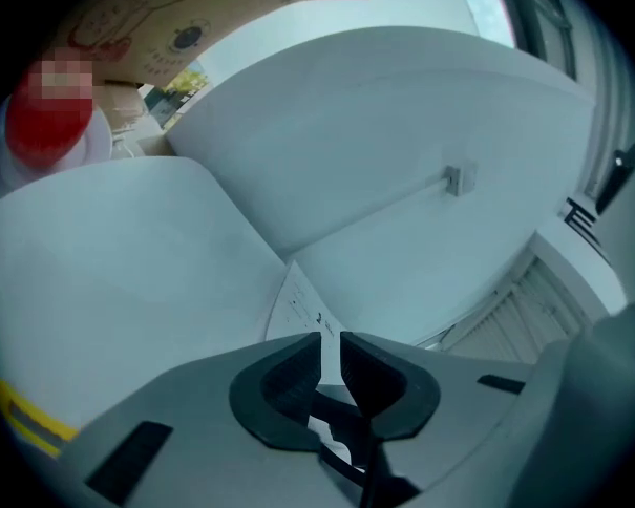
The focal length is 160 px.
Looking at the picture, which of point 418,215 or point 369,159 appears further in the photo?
point 418,215

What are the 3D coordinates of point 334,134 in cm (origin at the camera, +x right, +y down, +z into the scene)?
(2.8, -21.4, 24.5)

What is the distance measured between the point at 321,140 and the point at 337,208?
0.143 metres

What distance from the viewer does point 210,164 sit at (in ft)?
0.766

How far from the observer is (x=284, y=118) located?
0.214 meters

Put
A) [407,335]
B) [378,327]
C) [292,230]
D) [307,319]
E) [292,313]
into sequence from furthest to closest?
[407,335]
[378,327]
[292,230]
[307,319]
[292,313]

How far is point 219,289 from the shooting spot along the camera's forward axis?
13.9cm

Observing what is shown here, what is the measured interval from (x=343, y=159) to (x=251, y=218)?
0.223 m

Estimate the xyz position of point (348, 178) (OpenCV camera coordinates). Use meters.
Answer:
(0.063, -0.154, 0.303)

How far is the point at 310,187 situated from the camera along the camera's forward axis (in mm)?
303

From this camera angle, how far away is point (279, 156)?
0.257 m

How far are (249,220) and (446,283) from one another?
968 millimetres

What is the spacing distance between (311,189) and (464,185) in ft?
1.340

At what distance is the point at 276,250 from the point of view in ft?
1.260

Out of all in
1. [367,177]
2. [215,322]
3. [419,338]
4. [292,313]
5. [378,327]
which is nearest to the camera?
[215,322]

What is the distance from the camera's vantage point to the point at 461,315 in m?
1.461

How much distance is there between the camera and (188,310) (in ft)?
0.325

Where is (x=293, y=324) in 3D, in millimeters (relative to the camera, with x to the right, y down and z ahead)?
(-34, 99, 209)

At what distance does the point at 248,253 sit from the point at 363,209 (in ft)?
0.884

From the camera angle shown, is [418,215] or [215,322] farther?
[418,215]

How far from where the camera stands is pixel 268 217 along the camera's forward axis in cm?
32.8

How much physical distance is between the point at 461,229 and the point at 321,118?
585 millimetres

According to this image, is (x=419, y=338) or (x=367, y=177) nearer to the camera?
(x=367, y=177)
